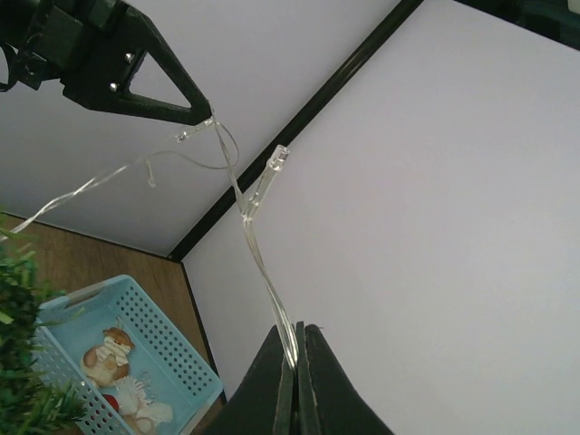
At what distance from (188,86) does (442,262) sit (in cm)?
52.8

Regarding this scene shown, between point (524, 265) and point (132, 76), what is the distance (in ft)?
1.905

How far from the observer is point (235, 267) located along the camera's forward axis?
0.920 metres

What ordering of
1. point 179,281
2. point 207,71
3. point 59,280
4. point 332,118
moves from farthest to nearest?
1. point 179,281
2. point 332,118
3. point 207,71
4. point 59,280

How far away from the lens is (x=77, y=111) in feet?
2.266

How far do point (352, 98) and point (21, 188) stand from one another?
0.770 metres

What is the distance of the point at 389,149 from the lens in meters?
0.751

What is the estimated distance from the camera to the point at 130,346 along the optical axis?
672mm

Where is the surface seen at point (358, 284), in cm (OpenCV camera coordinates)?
(13.8, 13.1, 69.5)

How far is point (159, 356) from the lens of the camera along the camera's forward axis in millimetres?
702

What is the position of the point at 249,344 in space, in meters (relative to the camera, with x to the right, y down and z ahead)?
(-0.089, 0.292, 0.809)

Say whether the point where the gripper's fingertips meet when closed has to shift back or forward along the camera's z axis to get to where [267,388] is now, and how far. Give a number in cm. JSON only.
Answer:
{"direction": "back", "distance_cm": 3.2}

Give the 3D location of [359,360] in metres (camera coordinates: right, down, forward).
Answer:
(0.130, 0.262, 0.645)

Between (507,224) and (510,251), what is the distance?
0.046 m

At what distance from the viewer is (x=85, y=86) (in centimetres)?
21.1

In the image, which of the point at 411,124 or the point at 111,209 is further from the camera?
the point at 111,209

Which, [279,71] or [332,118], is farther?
[332,118]

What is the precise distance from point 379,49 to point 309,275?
22.55 inches

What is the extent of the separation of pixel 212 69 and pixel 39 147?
38.5 cm

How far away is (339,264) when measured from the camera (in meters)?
0.735

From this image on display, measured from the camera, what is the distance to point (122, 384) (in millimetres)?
599

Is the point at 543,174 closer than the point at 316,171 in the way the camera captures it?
Yes

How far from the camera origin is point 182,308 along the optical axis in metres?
0.886

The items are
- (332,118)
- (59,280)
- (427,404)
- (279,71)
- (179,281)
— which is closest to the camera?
(427,404)

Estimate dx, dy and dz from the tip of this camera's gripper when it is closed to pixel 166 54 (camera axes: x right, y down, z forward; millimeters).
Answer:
(-79, -138, 127)

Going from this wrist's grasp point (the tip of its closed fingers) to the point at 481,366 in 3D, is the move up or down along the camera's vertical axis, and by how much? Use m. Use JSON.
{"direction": "down", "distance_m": 0.191}

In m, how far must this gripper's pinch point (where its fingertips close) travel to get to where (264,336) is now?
0.737
